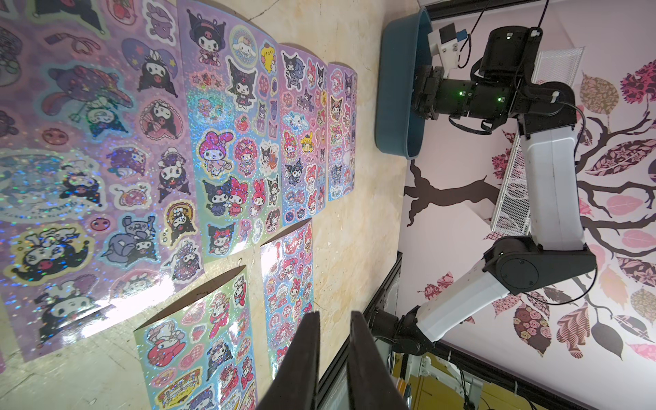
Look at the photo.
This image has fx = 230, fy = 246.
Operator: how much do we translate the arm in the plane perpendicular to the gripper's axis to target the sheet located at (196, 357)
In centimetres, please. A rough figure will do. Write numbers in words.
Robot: Eleven centimetres left, ten centimetres down.
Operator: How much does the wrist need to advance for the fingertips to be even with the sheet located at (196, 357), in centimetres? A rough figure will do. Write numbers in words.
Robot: Five centimetres.
